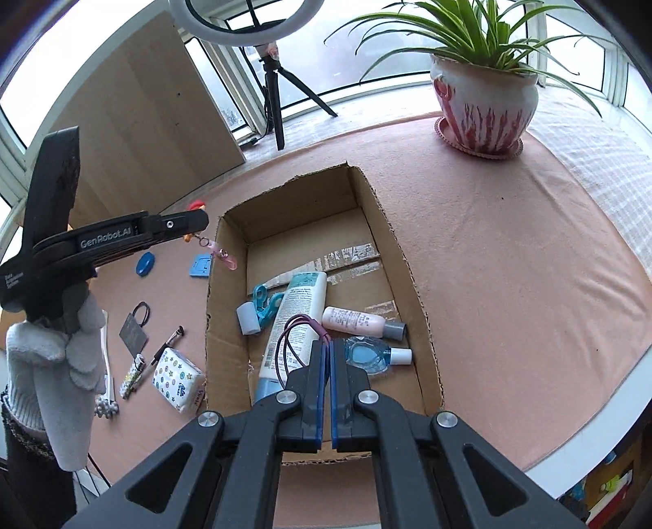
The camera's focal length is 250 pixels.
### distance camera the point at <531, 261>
~7.5 inches.

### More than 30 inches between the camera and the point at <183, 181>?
No.

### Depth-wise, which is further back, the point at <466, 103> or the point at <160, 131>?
The point at <160, 131>.

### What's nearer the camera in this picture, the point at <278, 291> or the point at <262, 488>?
The point at <262, 488>.

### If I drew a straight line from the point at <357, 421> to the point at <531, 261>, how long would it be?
~9.4 inches.

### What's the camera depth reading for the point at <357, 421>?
~2.7 inches.

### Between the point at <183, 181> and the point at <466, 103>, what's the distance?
~20.8 inches.

